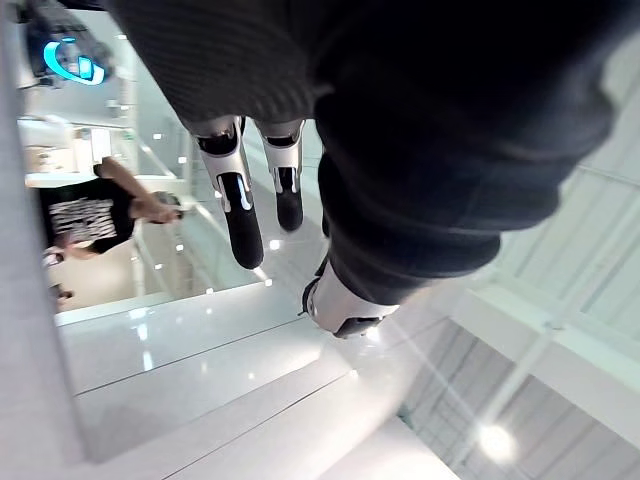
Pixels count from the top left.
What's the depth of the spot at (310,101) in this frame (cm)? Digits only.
8.5
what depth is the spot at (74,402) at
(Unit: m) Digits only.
0.512
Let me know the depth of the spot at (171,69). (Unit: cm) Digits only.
7.7
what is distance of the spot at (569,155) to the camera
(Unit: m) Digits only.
0.054
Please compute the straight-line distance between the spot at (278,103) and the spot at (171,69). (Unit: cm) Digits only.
2.8
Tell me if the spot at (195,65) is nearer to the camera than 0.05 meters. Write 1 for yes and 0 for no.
0
